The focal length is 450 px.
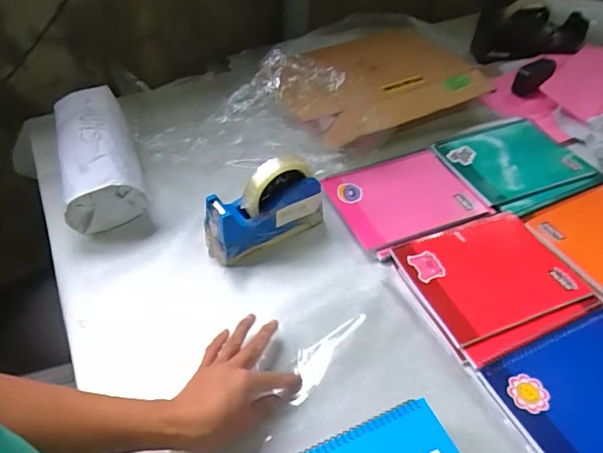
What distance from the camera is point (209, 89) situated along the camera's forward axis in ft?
2.849

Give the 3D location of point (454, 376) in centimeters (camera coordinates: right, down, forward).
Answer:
(16.5, 16.3, 50.4)

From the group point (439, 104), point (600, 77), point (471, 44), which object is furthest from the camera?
point (471, 44)

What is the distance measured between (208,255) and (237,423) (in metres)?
0.242

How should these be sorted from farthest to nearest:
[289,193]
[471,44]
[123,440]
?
[471,44]
[289,193]
[123,440]

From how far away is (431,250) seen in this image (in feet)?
1.978

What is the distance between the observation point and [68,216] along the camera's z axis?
1.916ft

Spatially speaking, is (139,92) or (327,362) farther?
(139,92)

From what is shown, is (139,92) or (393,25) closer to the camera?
(139,92)

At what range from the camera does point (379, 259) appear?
604 millimetres

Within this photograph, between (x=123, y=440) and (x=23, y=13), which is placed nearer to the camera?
(x=123, y=440)

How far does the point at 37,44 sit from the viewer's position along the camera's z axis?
32.08 inches

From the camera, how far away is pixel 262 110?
630 millimetres

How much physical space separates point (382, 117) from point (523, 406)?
42.3 centimetres

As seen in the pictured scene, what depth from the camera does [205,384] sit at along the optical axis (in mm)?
426

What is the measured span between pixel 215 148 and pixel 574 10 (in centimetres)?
81.2

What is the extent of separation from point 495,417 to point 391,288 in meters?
0.172

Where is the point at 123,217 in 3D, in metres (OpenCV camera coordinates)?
(-0.251, -0.012, 0.611)

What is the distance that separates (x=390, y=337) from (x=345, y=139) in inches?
12.15

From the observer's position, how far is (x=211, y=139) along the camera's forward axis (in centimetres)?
70.4

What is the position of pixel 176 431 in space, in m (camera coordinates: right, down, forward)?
(-0.109, 0.179, 0.385)

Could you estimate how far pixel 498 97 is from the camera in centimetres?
89.0

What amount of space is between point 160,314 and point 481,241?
1.426 feet
